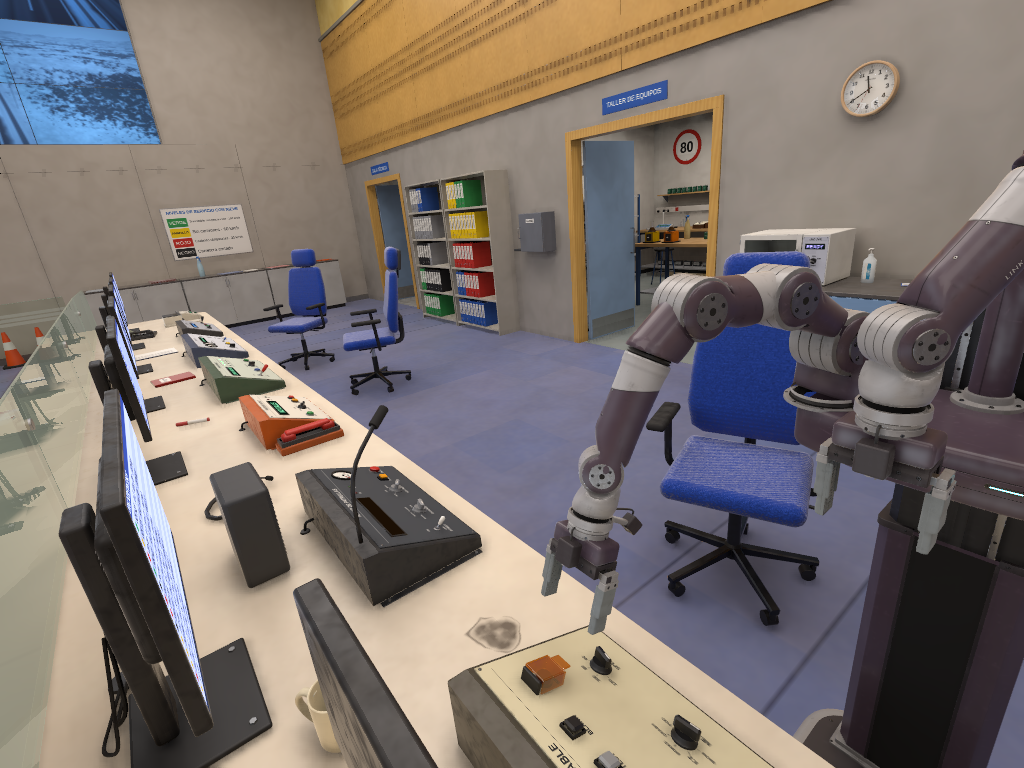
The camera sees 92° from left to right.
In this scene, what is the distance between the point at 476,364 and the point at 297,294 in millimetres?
2389

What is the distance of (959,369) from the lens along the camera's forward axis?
843 mm

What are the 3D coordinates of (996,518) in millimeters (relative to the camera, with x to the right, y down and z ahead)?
(839, 233, 862)

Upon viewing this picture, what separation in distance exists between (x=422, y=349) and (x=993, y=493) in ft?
18.965

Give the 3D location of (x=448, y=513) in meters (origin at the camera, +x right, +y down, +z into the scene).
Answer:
(-0.172, 0.350, 1.346)

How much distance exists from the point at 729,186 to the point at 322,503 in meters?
3.935

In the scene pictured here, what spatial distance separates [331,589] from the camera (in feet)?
3.846

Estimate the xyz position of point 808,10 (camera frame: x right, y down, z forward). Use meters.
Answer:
(1.929, -2.429, 3.240)

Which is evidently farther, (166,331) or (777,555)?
(166,331)

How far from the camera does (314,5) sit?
28.768 feet

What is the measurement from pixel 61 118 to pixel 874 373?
1026.7 centimetres

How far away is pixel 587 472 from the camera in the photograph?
72.0 cm

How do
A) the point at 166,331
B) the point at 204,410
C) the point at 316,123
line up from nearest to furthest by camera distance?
the point at 204,410 → the point at 166,331 → the point at 316,123

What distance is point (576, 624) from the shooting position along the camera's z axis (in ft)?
3.324

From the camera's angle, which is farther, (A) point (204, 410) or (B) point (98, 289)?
(B) point (98, 289)

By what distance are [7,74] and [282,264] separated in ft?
13.516

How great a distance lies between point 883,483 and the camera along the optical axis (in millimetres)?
2661

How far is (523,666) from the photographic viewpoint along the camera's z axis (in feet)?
2.535

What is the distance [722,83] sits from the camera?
3780 mm

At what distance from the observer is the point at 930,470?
20.41 inches

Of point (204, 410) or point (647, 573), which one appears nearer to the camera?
point (647, 573)

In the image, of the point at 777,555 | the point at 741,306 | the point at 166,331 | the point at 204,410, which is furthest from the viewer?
the point at 166,331

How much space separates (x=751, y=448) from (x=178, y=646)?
6.693 feet
